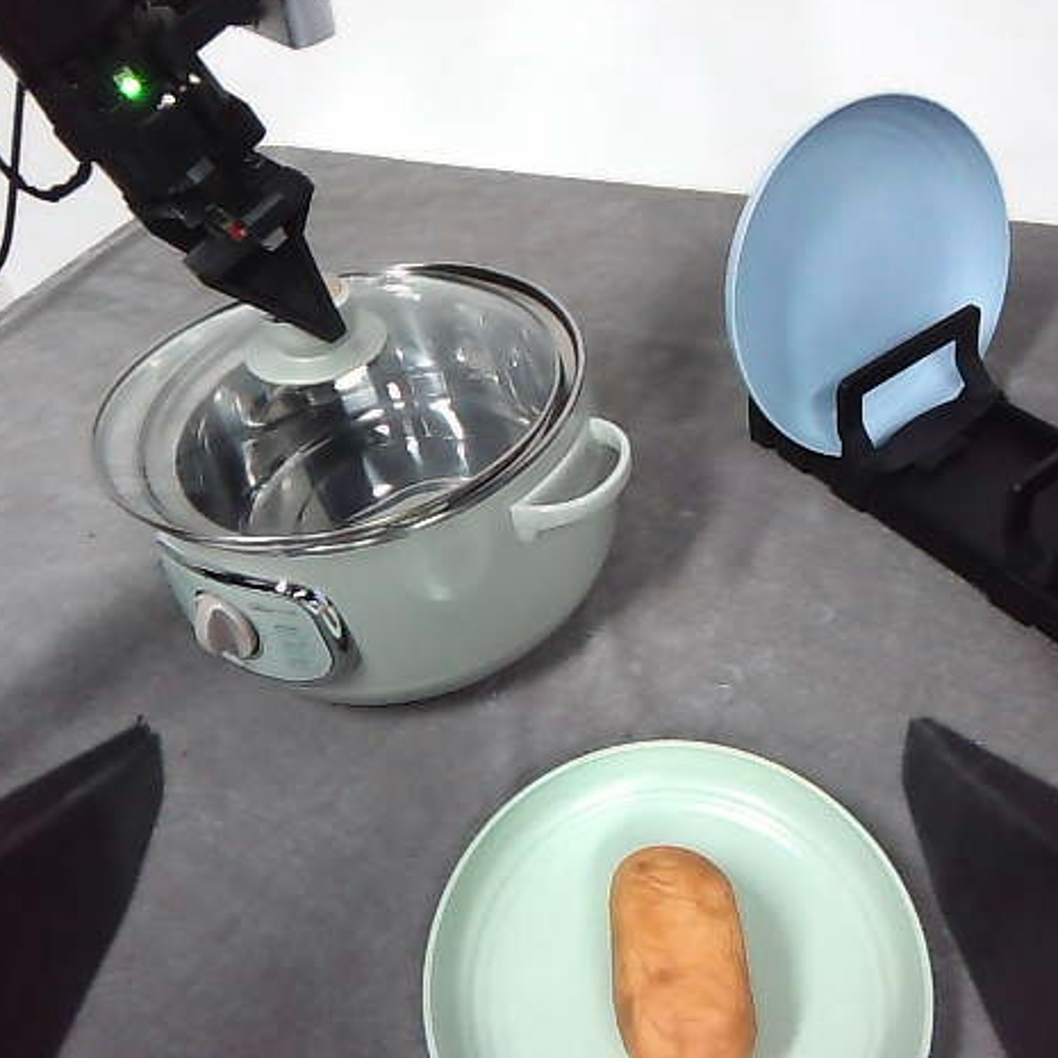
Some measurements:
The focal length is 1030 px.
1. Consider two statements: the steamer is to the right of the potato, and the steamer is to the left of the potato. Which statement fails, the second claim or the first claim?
the first claim
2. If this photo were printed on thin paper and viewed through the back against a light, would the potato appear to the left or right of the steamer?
left
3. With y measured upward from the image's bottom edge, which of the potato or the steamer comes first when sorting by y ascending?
the potato
